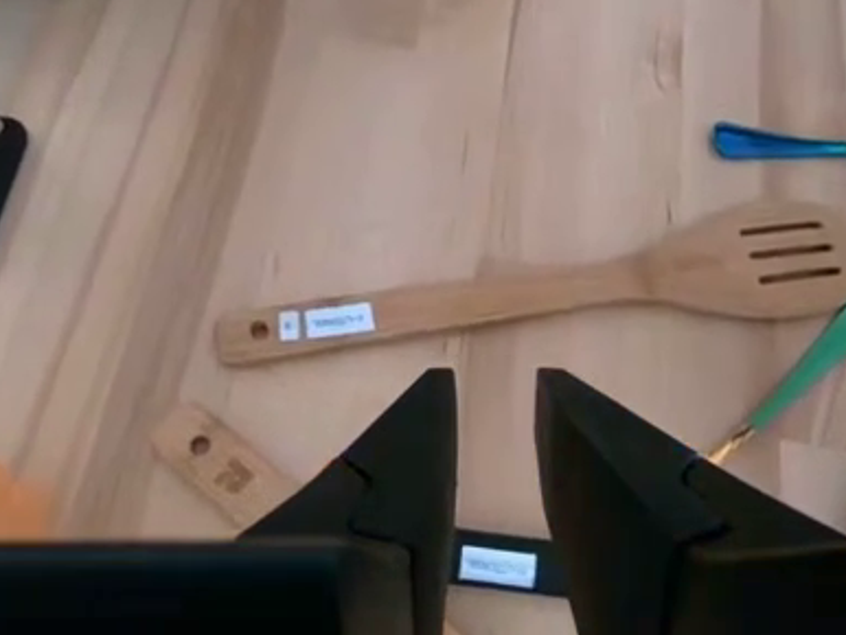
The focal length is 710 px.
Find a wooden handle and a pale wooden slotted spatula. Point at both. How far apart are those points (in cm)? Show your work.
Wooden handle: pixel (299, 329), depth ≈ 29.1 cm
Pale wooden slotted spatula: pixel (766, 261), depth ≈ 33.4 cm
Difference in the image plane ≈ 21.4 cm
Depth difference = 33.4 − 29.1 = 4.3 cm
Straight-line distance = √(difference in the image plane² + depth difference²) = √(21.4² + 4.3²) = 21.8 cm
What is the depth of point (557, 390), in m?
0.10
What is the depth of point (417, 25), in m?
0.36
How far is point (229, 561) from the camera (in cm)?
3.5
